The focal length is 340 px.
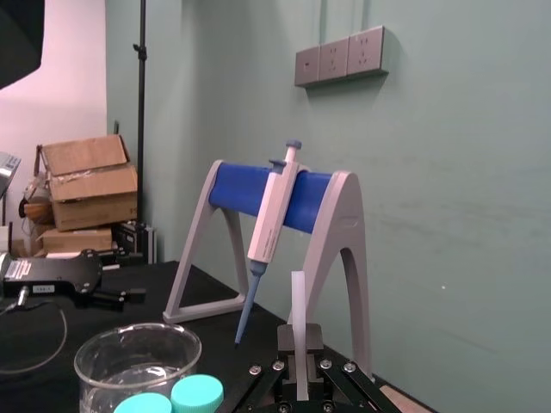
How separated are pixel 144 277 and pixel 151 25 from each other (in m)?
1.490

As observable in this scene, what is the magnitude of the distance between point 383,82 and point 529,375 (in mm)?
609

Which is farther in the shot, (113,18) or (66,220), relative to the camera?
(113,18)

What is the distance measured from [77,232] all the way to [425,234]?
165.4 centimetres

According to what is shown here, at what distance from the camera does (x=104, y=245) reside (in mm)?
1706

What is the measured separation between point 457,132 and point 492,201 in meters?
0.141

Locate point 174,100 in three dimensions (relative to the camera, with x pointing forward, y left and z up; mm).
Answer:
(1537, 476, 509)

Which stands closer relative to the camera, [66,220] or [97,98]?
[66,220]

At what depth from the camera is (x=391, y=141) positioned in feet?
2.384

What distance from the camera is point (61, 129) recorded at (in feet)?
7.464

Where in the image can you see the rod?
(297, 300)

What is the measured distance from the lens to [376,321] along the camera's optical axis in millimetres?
771

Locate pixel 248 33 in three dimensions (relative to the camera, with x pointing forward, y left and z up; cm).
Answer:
(109.0, 9.9, 57.6)

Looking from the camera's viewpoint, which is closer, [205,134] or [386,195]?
[386,195]

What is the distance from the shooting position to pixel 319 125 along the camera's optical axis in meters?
0.879

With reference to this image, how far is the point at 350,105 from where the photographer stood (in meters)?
0.803

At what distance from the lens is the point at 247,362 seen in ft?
1.527

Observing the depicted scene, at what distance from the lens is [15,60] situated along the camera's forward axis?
3.410 feet
